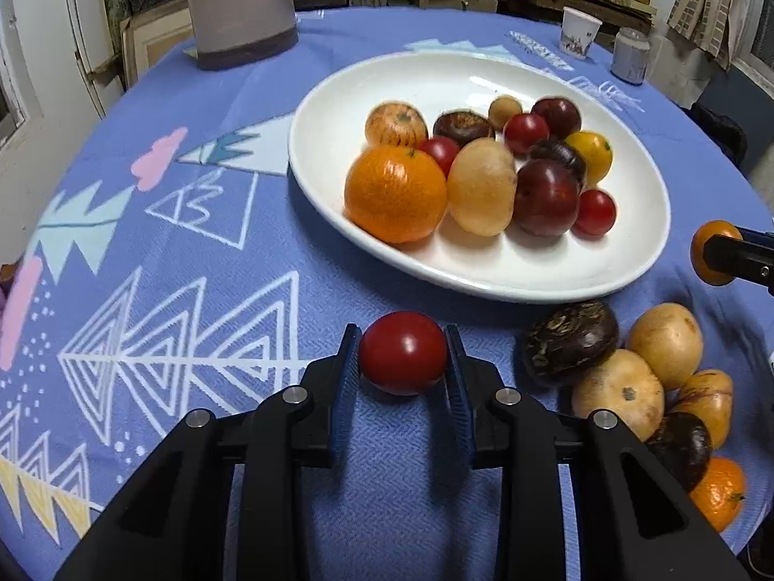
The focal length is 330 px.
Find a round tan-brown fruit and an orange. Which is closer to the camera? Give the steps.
Round tan-brown fruit: pixel (624, 385), depth ~ 10.1 cm
Orange: pixel (396, 197), depth ~ 13.3 cm
Depths: 10.1 < 13.3
Closer: round tan-brown fruit
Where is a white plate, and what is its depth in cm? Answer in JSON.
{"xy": [518, 266], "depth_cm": 16.0}
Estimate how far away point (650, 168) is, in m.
0.186
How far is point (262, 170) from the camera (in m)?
0.208
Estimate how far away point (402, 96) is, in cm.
25.5
